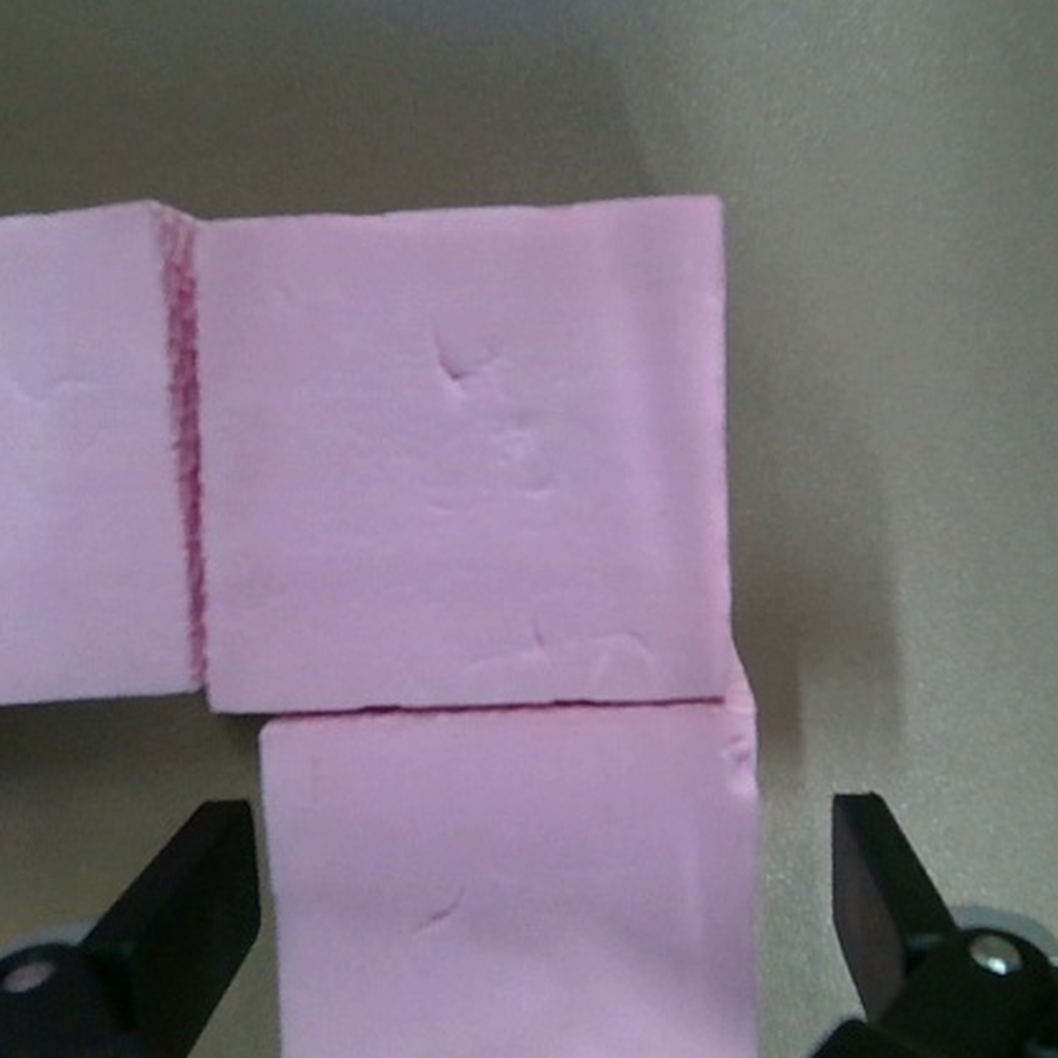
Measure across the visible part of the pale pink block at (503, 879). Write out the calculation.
True size ≈ 5.7 cm
Edge pixels: (272, 879), (753, 879)
Size in the image = 753 − 272 = 481 px
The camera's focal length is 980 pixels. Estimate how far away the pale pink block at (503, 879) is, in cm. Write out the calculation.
Depth = focal length × true size ÷ size in the image = 980 × 5.7 ÷ 481 = 11.6 cm
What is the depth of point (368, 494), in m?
0.115
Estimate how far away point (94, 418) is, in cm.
11.4
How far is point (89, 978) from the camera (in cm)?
10.4
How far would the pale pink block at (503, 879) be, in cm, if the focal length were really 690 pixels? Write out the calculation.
Depth = focal length × true size ÷ size in the image = 690 × 5.7 ÷ 481 = 8.2 cm
